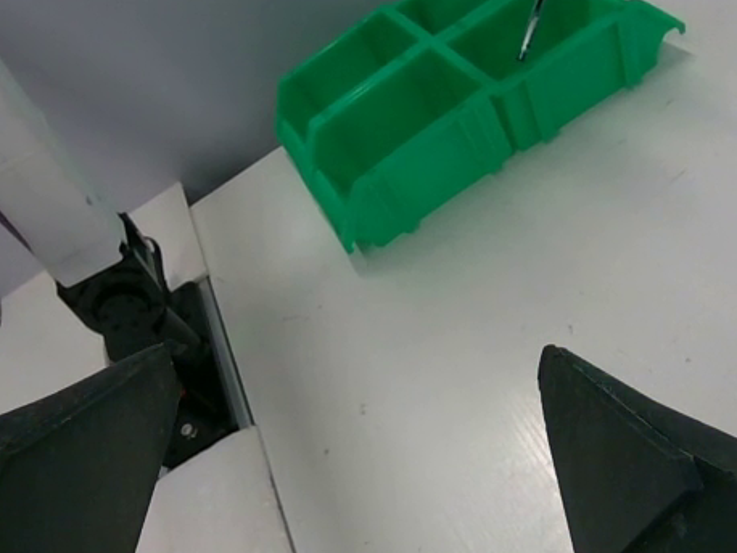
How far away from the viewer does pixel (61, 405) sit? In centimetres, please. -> 10.4cm
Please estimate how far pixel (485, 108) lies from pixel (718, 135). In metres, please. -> 0.181m
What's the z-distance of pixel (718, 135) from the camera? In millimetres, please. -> 480mm
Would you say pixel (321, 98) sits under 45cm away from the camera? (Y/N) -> N
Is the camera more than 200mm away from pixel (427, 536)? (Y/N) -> Y
